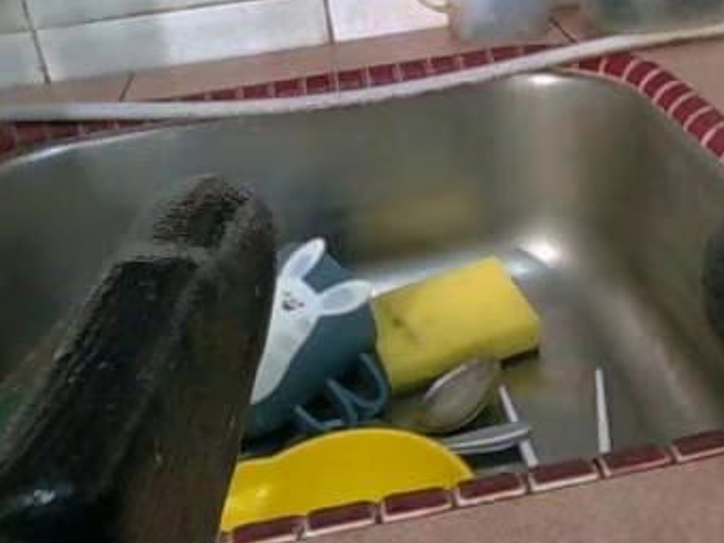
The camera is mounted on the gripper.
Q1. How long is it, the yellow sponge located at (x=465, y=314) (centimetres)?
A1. The longest visible dimension of the yellow sponge located at (x=465, y=314) is 9.2 centimetres.

